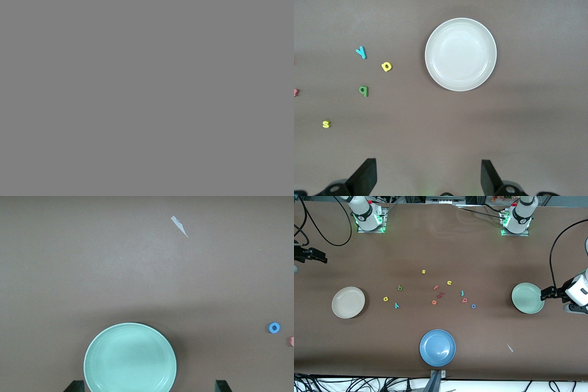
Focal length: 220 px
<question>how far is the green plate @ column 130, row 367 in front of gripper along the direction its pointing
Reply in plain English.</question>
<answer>The green plate @ column 130, row 367 lies ahead of the gripper tips, along the gripper axis, by 32.0 cm.</answer>
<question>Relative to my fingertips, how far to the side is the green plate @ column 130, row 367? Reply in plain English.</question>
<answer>Relative to the jaws, the side-to-side position of the green plate @ column 130, row 367 is 6.6 cm left.</answer>
